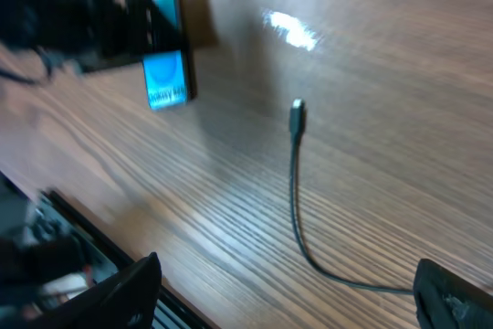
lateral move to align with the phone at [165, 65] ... left 13.9 centimetres
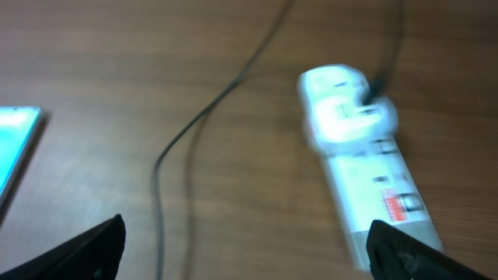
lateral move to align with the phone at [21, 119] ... left 26.1 centimetres
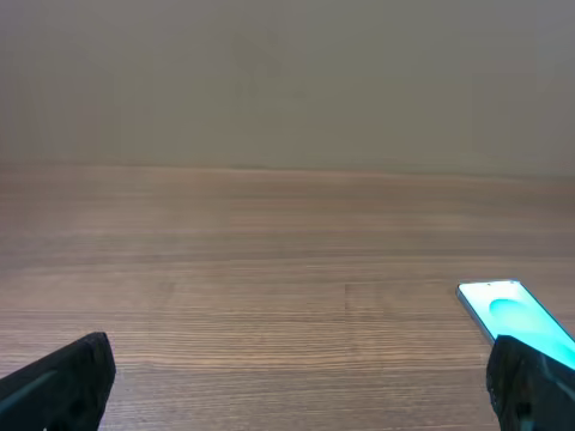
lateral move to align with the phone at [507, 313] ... right 18.2 centimetres
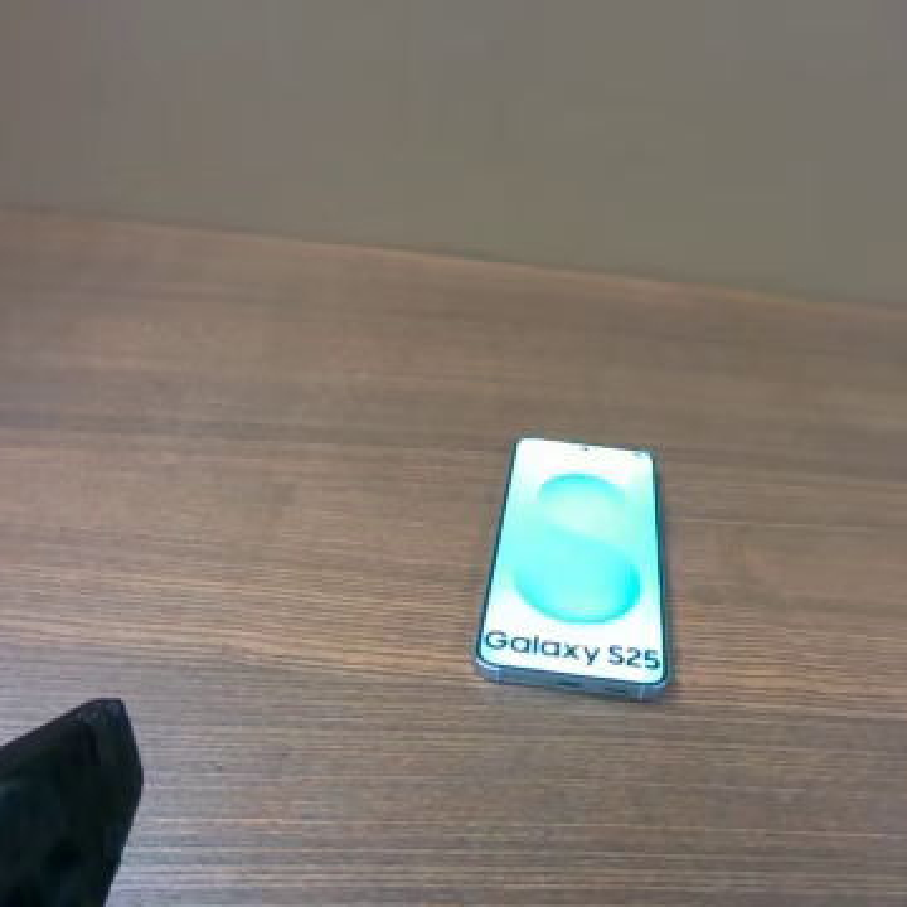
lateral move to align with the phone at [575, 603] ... right 1.2 centimetres
